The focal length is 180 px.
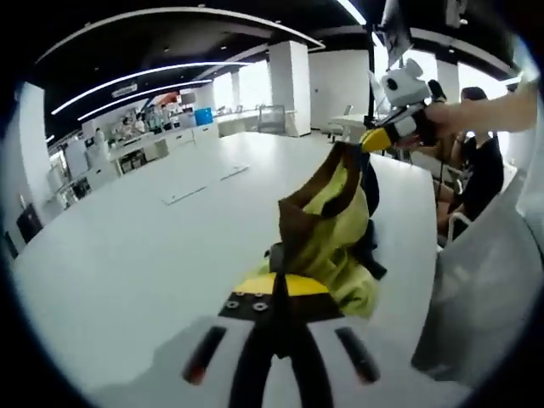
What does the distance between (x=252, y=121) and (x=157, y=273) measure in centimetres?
330.4

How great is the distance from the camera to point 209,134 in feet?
7.576

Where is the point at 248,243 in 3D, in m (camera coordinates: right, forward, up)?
(-0.052, 0.295, -0.077)

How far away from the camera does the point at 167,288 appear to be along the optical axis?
0.682ft

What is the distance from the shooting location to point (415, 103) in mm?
193

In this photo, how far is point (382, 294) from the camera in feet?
0.620

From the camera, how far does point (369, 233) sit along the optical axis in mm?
267

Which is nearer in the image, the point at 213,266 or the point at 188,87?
the point at 213,266

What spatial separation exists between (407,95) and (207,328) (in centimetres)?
35.0

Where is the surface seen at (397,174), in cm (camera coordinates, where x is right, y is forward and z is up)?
(40.4, 51.0, 8.1)

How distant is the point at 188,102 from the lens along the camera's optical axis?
4342 millimetres

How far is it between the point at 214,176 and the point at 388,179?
550mm

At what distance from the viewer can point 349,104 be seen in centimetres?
422.5

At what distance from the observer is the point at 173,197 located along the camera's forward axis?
0.446 m

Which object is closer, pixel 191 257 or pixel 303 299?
pixel 303 299

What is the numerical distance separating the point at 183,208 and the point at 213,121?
246.9 cm

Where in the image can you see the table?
[127, 255]
